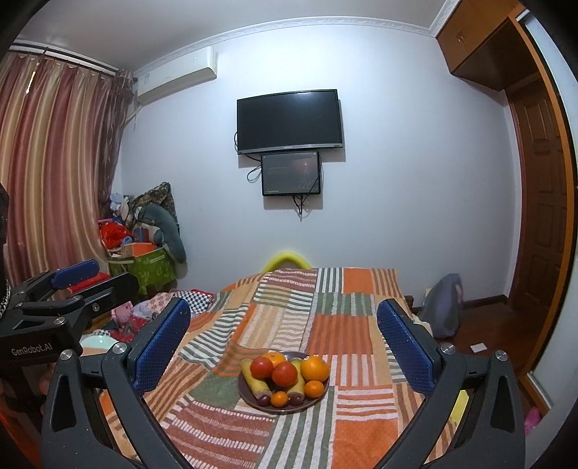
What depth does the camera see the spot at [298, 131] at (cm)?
135.8 cm
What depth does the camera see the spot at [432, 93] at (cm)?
114.3 cm
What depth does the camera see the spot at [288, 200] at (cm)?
153.0 cm
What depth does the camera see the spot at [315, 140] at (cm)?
134.9 cm
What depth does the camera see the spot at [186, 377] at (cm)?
39.7 cm
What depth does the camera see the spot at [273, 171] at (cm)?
143.3 cm
